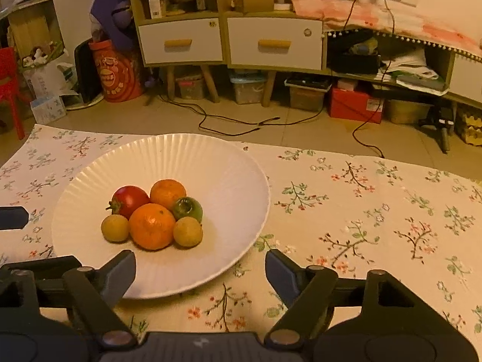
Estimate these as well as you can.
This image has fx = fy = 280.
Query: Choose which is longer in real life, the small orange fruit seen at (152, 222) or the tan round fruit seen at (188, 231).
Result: the small orange fruit
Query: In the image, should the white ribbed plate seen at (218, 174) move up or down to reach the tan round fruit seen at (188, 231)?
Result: down
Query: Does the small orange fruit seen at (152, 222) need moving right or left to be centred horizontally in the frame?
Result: right
